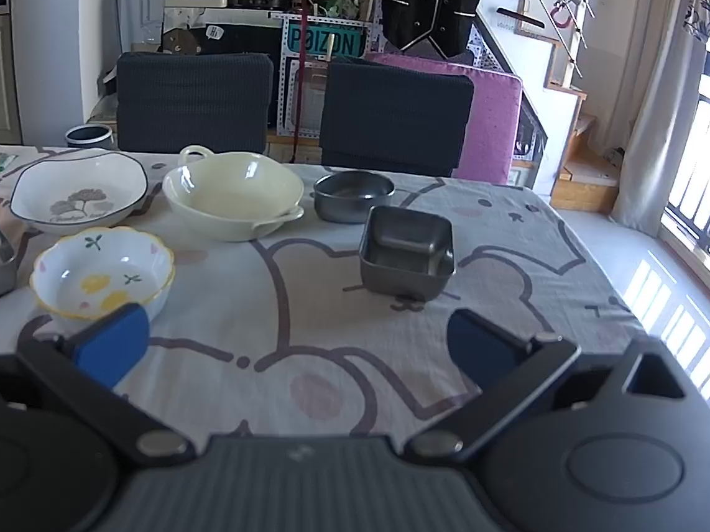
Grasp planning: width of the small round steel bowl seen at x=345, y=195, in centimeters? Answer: 9.9 centimeters wide.
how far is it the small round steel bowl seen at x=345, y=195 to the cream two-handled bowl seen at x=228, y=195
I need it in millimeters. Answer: Roughly 162 millimeters.
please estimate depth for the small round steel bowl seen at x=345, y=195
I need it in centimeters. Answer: Looks like 64.3 centimeters.
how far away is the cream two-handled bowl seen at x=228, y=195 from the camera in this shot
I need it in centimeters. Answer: It's 62.6 centimeters away.
